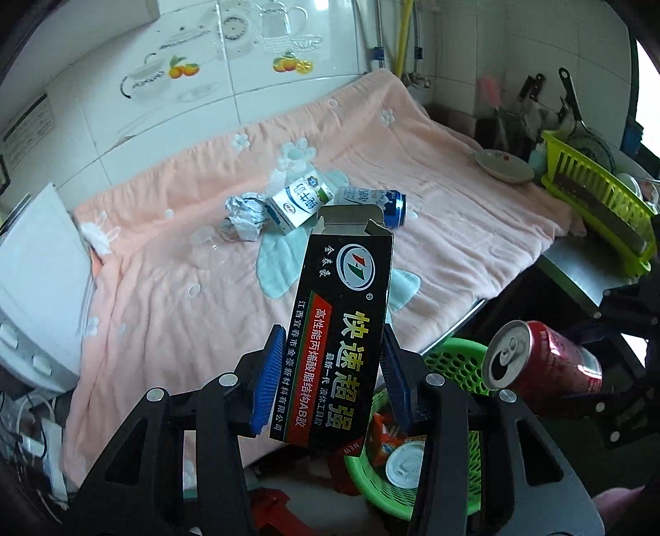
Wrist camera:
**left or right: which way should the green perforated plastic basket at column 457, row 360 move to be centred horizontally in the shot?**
left

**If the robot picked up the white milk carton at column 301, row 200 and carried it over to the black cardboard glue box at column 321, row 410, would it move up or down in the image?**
down

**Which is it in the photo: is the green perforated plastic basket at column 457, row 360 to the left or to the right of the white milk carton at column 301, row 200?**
right

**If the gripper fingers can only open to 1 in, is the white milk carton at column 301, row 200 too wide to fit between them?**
yes

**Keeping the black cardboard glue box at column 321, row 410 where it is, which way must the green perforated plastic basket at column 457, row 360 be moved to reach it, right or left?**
left

